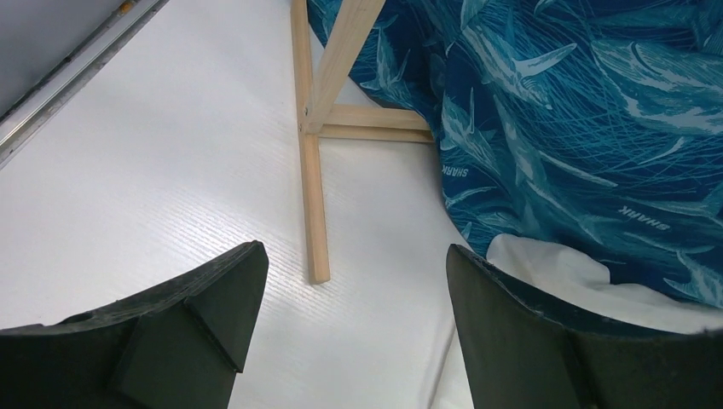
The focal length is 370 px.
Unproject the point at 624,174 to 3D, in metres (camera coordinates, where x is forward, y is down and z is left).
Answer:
(0.190, -0.018, -0.133)

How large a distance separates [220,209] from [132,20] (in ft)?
0.62

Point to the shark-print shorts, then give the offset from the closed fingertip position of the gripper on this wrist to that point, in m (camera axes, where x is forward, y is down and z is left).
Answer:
(563,102), offset (0.059, -0.077, -0.116)

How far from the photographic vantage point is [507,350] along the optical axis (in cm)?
8.2

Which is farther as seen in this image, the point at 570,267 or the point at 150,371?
the point at 570,267

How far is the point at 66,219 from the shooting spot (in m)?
0.26

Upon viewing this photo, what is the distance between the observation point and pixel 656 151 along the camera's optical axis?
17.6 cm

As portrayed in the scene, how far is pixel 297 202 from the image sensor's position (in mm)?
319

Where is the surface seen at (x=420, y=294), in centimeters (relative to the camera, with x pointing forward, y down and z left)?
(33.6, 7.8, -4.9)

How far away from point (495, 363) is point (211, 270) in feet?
0.27

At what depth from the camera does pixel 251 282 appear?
0.13 meters

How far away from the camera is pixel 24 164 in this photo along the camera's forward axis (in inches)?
10.16

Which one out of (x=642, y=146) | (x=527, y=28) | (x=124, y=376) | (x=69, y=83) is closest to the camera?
(x=124, y=376)

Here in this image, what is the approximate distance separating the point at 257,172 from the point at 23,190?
6.24 inches

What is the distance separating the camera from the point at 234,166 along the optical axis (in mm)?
308

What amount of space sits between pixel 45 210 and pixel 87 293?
65 mm

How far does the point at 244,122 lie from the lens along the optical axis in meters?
0.32

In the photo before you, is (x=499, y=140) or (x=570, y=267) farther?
(x=570, y=267)
